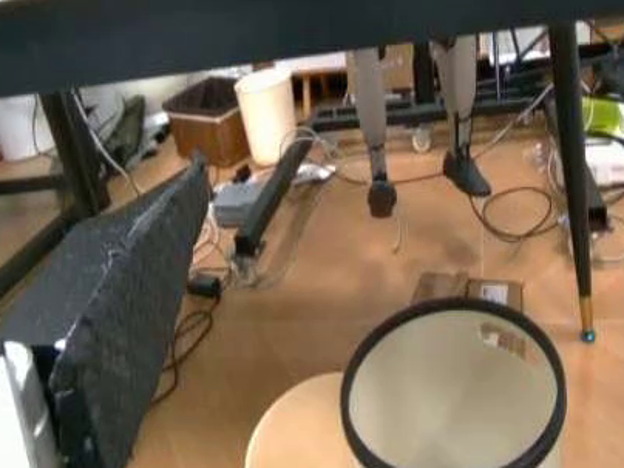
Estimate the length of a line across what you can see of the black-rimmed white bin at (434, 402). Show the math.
True size ~ 21.3 cm
Edge pixels: (342, 402), (566, 402)
Size in pixels = 566 - 342 = 224 px
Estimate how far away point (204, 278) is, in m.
1.496
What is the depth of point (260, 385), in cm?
118.1
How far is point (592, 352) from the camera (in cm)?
109.4
